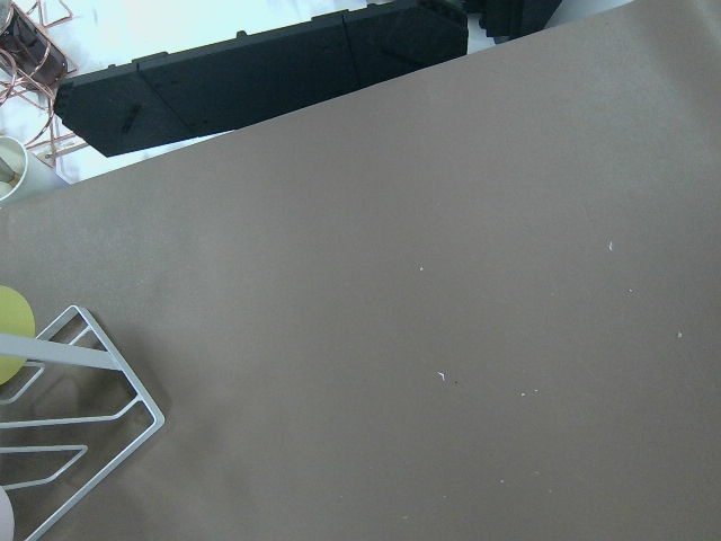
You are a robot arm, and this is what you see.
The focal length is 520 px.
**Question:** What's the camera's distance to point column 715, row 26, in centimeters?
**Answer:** 44.4 centimeters

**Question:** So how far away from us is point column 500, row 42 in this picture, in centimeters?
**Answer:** 56.8 centimeters

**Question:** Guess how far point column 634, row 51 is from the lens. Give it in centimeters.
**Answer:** 44.9 centimeters

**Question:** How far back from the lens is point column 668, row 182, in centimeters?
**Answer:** 41.6 centimeters

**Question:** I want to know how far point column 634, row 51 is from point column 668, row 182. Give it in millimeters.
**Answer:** 123 millimeters

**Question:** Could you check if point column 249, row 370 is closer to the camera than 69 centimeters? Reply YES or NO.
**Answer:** YES

